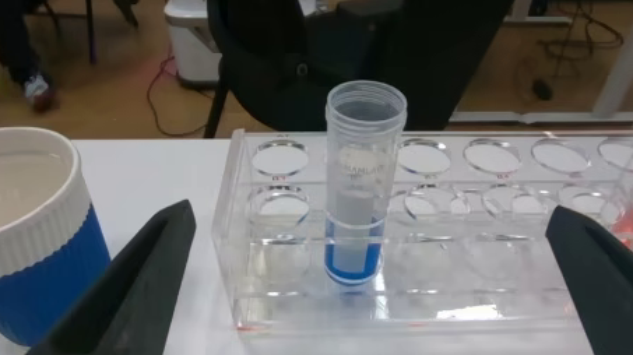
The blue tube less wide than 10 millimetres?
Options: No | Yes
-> No
